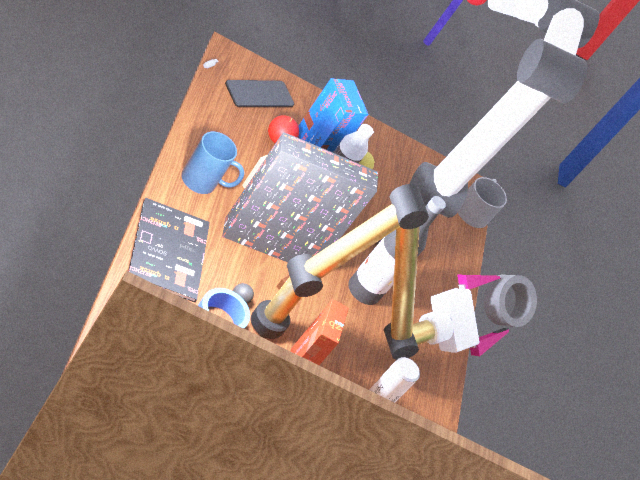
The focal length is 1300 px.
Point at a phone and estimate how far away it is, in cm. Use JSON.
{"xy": [259, 93], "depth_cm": 290.2}
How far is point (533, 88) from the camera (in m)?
2.387
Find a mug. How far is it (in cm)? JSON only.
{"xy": [482, 202], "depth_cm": 292.9}
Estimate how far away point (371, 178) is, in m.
2.483
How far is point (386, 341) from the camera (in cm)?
263.3
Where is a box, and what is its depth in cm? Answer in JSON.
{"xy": [299, 200], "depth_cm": 250.2}
